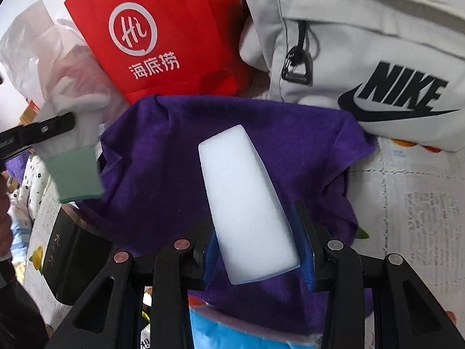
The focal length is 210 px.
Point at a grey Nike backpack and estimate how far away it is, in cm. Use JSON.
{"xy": [344, 38], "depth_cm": 14.9}
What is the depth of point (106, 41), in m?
0.211
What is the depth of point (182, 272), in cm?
6.2
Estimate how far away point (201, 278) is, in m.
0.062
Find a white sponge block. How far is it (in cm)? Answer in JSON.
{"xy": [253, 231], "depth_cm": 9.1}
